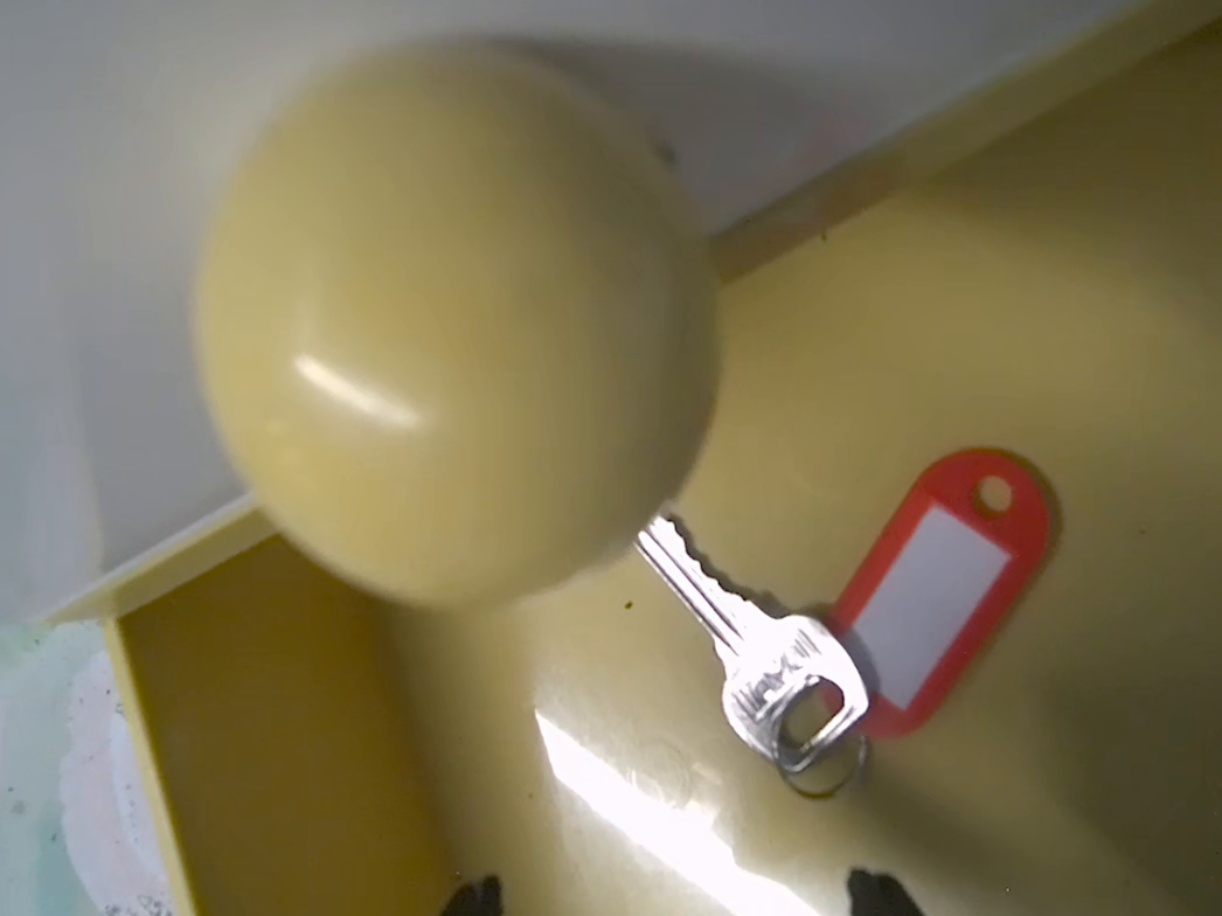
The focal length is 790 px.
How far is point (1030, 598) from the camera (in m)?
0.13
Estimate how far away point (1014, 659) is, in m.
0.13
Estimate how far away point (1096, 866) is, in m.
0.12
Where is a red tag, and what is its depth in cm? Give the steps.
Location: (960, 550)
Edges: (870, 678), (1022, 463)
Size in the image = √((1022 - 870)² + (678 - 463)²) = 263 px
Real size ≈ 4.1 cm
Distance from the camera = focal length × real size / size in the image = 790 × 4.1 / 263 = 12.3 cm
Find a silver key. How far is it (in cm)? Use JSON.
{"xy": [780, 658], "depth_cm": 13.9}
